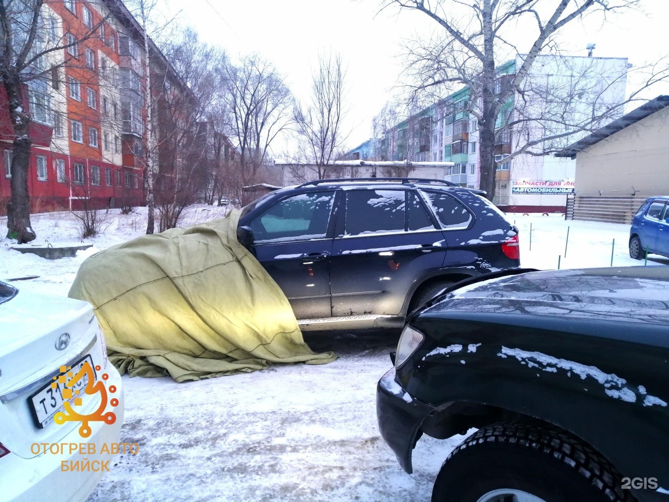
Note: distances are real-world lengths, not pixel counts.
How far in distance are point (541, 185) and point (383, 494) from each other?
43.0 m

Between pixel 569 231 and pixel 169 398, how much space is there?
64.0 ft

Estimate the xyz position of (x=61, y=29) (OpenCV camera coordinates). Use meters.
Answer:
(-8.14, -6.58, 12.18)

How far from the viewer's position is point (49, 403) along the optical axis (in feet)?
5.75

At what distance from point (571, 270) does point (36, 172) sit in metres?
25.5

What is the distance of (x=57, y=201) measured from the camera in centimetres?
1786

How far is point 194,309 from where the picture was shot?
3939mm

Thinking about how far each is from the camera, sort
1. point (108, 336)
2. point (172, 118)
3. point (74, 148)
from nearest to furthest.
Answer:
point (108, 336) → point (172, 118) → point (74, 148)

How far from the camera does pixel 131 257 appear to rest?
4.12 m

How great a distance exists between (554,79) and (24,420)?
19544 millimetres

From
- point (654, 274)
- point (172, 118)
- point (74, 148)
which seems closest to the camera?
point (654, 274)

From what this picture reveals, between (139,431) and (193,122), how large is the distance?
18.1 metres

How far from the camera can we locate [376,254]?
14.1ft

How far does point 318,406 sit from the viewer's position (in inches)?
129

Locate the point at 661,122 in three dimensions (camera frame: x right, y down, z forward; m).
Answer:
(17.11, -6.75, 21.42)

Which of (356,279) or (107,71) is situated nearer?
(356,279)

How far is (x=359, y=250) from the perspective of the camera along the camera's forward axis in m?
4.30

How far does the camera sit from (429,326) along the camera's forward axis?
1879mm

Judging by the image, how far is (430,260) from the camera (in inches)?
171

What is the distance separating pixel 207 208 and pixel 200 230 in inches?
686

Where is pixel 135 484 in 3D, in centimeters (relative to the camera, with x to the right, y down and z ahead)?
(-116, 136, 238)

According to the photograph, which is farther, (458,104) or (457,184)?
(458,104)
